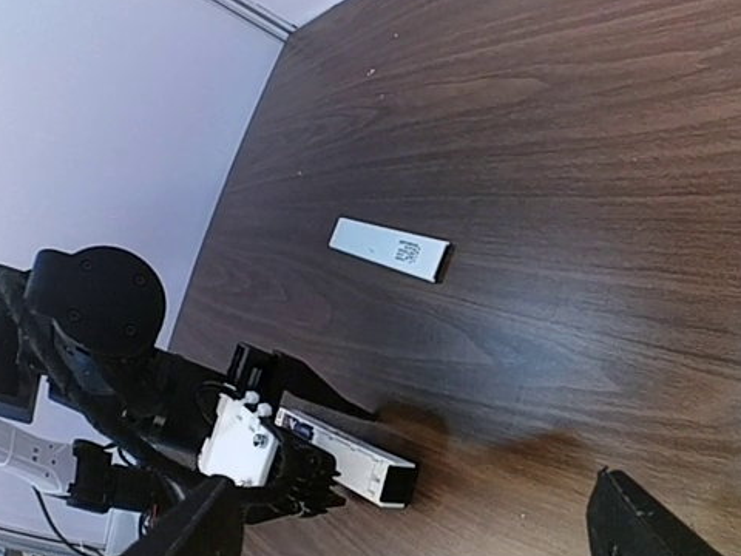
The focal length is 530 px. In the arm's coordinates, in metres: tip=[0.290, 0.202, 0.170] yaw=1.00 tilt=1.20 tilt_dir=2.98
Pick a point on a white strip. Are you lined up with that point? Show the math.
White strip: at (416, 254)
Spot straight below the gripper: (686, 498)
Error right in the image ≈ -0.151 m
Error up in the image ≈ 0.193 m
Image right, in the arm's axes = (cos(yaw), sin(yaw)) = (cos(1.00), sin(1.00)) = (0.540, 0.841)
Image up, in the arm's axes = (-sin(yaw), cos(yaw)) = (-0.841, 0.540)
Move = error right × image right + error up × image up = -0.151 × (0.540, 0.841) + 0.193 × (-0.841, 0.540) = (-0.244, -0.023) m
Target = tip + move = (0.290, 0.202) + (-0.244, -0.023) = (0.046, 0.179) m
Distance to move = √((-0.244)² + (-0.023)²) = 0.245 m
Lined up (within 0.02 m)? 0.245 ≥ 0.02, so no
